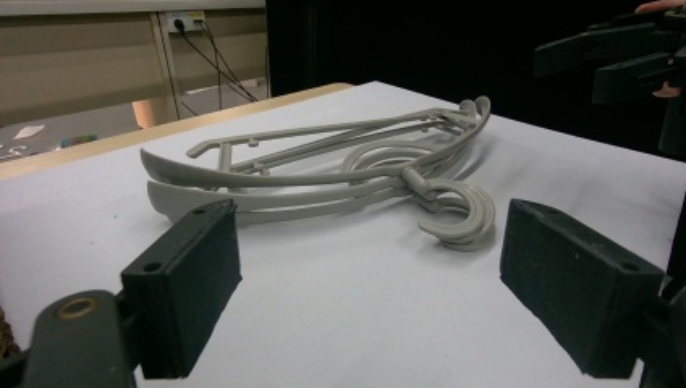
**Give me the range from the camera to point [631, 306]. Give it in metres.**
The camera is 0.066 metres from point [631, 306].

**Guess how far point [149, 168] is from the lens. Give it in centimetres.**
About 27.7 centimetres from the camera.

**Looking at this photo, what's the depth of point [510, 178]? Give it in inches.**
Point [510, 178] sits about 15.6 inches away.

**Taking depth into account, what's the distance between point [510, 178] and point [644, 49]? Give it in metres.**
I'd say 0.164 metres.

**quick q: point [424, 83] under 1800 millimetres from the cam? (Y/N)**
Y.

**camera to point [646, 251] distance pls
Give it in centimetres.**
I'd estimate 30.1 centimetres.

